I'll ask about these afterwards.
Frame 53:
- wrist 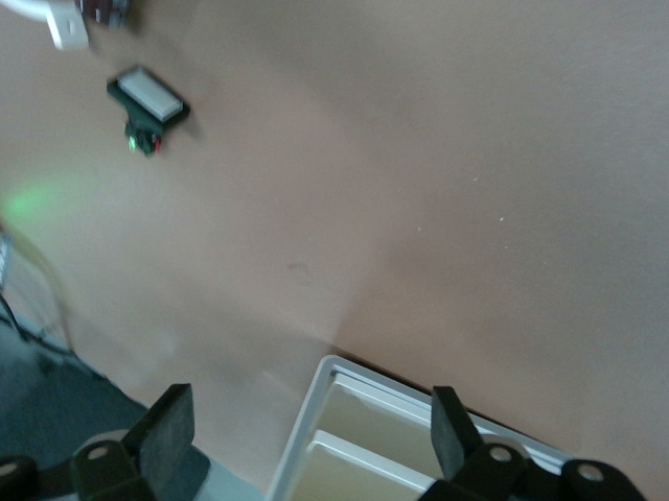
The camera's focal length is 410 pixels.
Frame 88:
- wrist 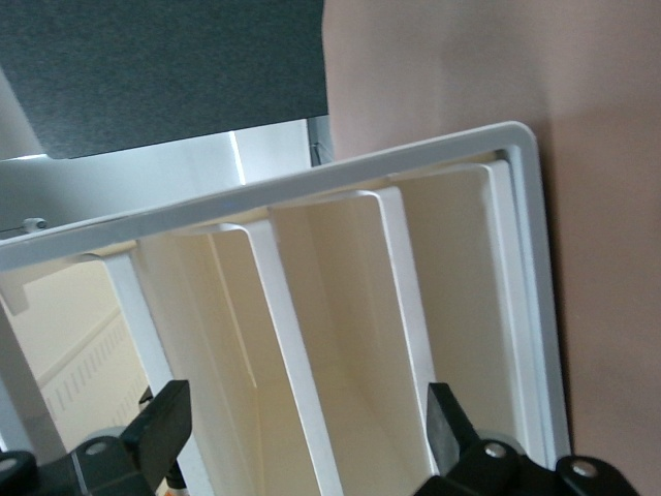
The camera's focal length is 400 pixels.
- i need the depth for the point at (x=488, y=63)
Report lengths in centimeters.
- 25.1 centimeters
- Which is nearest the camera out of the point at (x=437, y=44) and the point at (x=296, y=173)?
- The point at (x=296, y=173)
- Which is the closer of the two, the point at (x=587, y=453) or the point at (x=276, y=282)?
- The point at (x=276, y=282)
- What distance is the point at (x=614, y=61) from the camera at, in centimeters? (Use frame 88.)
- 17.2 centimeters
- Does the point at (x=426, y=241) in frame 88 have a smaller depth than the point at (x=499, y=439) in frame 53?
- No
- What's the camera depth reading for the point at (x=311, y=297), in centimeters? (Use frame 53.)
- 39.8 centimeters
